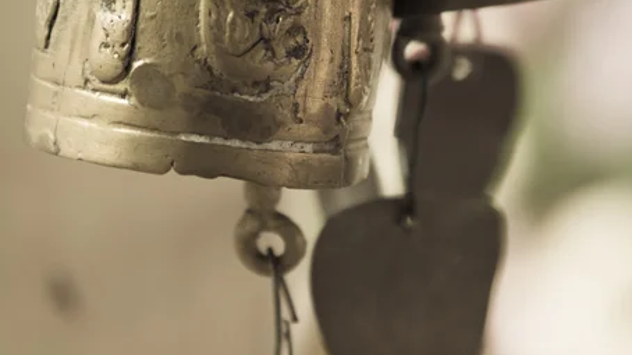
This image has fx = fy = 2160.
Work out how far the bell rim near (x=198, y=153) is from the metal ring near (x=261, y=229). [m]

0.049

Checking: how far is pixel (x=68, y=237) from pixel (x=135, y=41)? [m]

0.177

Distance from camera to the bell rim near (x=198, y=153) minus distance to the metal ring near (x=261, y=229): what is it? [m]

-0.047

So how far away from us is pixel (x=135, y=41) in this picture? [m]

0.292

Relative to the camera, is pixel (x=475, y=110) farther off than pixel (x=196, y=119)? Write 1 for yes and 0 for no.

1

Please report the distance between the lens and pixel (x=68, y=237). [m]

0.460

